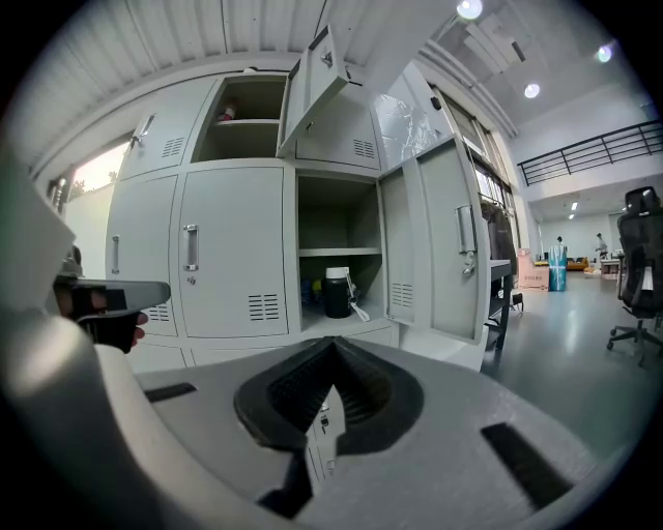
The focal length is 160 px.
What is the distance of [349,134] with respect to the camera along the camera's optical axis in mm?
414

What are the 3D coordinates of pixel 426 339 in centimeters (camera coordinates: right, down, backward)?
(30.4, 25.3, -43.4)

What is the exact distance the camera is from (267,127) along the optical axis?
413 mm

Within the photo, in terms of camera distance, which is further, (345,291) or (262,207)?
(345,291)

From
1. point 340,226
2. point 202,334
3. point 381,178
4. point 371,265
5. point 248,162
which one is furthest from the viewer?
point 340,226

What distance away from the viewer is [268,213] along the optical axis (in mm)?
348

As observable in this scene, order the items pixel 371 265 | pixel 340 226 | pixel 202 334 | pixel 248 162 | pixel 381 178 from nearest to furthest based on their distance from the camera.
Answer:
pixel 202 334 → pixel 248 162 → pixel 381 178 → pixel 371 265 → pixel 340 226

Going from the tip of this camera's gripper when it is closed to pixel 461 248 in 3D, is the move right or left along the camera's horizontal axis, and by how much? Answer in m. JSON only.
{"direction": "right", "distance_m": 0.260}

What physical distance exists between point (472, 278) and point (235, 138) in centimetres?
79.6

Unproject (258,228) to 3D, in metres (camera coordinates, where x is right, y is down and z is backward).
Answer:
(-0.173, -0.078, -0.341)

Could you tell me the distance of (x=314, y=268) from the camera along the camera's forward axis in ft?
2.576

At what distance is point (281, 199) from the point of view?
1.169 feet

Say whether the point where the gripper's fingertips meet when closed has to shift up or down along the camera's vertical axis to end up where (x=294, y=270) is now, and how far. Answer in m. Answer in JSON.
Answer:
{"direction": "up", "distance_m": 0.031}

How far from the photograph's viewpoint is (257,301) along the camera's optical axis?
1.104 feet

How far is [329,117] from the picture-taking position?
39.7cm

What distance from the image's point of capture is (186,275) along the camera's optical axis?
0.289 metres

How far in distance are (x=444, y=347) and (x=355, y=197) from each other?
0.669 m

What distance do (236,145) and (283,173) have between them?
329mm

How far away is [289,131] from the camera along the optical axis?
332 millimetres

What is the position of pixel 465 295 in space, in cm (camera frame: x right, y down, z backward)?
(26.1, 6.7, -24.9)

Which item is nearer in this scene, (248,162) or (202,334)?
(202,334)

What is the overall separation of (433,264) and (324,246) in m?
0.566

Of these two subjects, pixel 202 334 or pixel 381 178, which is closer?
pixel 202 334

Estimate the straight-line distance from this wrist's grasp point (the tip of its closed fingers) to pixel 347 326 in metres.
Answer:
0.322

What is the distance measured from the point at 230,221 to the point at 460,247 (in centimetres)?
50.0

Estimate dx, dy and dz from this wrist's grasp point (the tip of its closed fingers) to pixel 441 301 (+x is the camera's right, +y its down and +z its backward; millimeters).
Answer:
(242, 34, -185)

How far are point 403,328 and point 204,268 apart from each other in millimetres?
571
